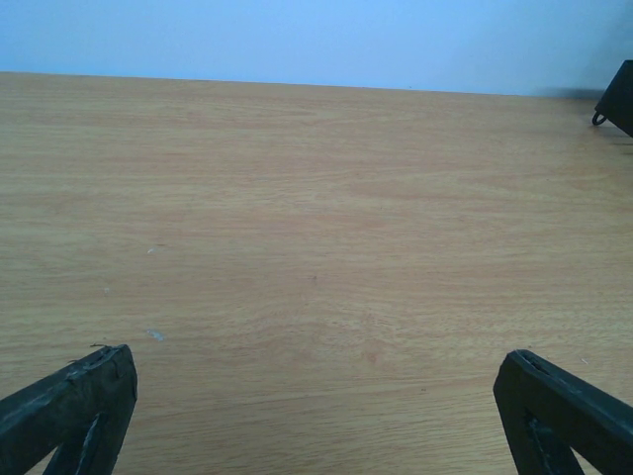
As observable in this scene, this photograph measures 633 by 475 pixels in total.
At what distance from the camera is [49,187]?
0.266m

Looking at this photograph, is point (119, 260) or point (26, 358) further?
point (119, 260)

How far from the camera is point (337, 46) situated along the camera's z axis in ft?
1.320

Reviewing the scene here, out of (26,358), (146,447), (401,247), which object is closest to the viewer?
(146,447)

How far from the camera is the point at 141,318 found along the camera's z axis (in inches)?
7.98

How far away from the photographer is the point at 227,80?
41.4 cm

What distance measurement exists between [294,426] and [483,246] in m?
0.178

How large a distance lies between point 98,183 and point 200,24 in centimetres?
19.8

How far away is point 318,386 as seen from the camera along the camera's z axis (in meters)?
0.186

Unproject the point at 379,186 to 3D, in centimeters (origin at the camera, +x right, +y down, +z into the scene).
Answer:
(5.2, -3.8, 30.7)

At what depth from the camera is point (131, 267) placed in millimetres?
225

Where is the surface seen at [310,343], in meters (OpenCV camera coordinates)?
(-0.002, 0.057, 0.203)

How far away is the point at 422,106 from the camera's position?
0.418 meters

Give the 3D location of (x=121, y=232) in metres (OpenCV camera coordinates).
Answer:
(-0.122, -0.002, 0.244)

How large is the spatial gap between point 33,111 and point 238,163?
19.2 centimetres

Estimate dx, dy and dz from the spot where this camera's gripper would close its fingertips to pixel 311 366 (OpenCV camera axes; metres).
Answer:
(-0.002, 0.032, 0.098)

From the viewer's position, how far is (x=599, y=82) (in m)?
0.471

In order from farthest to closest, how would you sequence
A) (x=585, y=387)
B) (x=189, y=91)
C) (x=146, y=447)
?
(x=189, y=91) → (x=146, y=447) → (x=585, y=387)

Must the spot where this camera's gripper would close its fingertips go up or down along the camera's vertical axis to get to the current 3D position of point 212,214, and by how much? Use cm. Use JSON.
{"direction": "up", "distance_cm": 4.8}

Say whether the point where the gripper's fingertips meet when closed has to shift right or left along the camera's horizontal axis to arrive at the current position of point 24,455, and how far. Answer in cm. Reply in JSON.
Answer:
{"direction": "left", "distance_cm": 4.6}

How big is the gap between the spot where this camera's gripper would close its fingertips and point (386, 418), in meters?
0.104

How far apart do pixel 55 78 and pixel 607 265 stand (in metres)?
0.505

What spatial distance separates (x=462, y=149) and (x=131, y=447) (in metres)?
0.340

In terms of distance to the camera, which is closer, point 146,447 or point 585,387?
point 585,387

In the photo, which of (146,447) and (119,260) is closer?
(146,447)

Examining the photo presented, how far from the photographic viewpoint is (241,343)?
0.650ft

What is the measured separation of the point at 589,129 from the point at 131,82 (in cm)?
49.3
